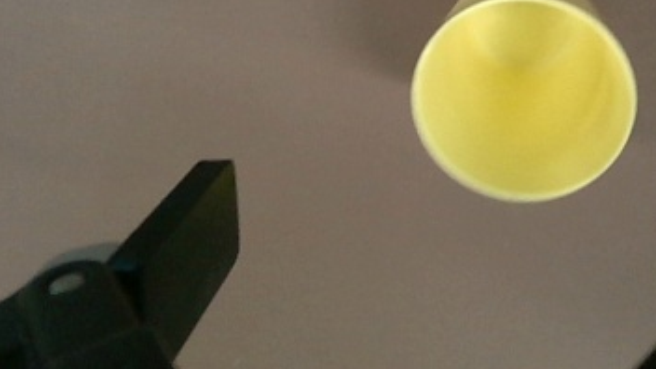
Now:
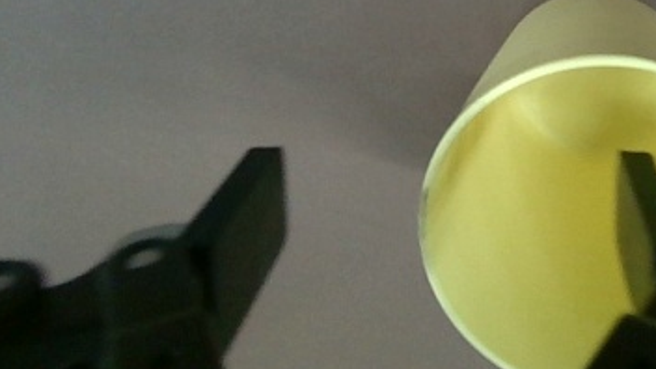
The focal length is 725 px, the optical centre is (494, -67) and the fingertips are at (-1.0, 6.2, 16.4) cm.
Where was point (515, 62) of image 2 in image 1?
[469, 1]
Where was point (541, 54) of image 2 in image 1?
out of view
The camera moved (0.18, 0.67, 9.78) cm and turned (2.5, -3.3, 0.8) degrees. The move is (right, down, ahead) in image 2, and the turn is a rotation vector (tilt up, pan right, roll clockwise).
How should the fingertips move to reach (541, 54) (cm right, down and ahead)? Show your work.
In image 1: out of view, so can't triangulate
Depth ≈ 15.3 cm
Right of the camera = (x - centre x) × depth / focal length = (541 - 494) × 15.3 / 725 = 1.0 cm
Down from the camera = (y - centre y) × depth / focal length = (54 - (-67)) × 15.3 / 725 = 2.6 cm
Offset = (right, down, depth) - fingertips = (1.0, 2.6, 15.3) - (-1.0, 6.2, 16.4) = (2.0, -3.6, -1.1) cm
If I closed now, would that point be between the fingertips? no
